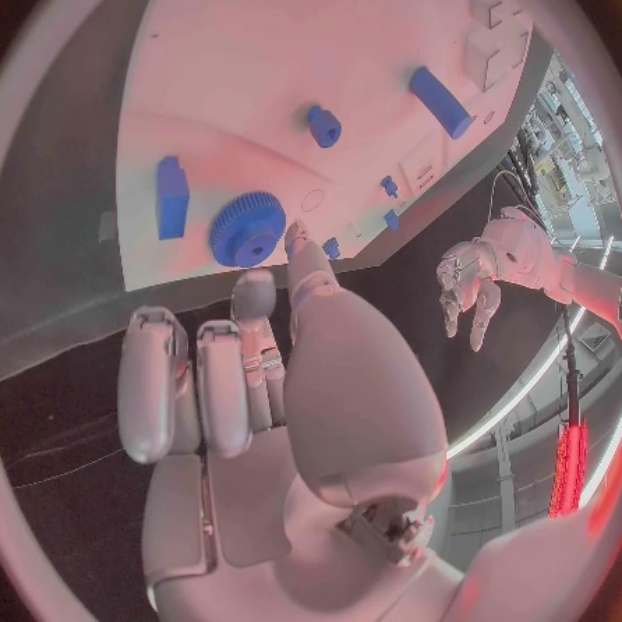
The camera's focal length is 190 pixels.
From the viewpoint of this photo, the point at [255, 154] is 88 mm away.
A string stretched from the point at [201, 152] to the blue block located at [170, 195] would measure 29 mm.
The gear located at [247, 226] appears at a camera distance of 114 mm.
Between the blue block located at [170, 195] and the point at [335, 226], the more distant from the lens is the point at [335, 226].
